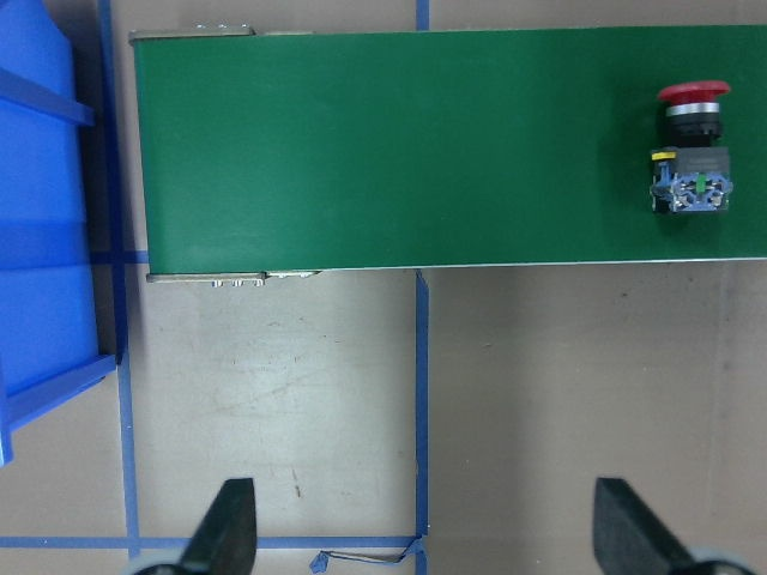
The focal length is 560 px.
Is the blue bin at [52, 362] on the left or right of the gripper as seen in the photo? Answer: left
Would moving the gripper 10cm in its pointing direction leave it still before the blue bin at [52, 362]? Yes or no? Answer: yes
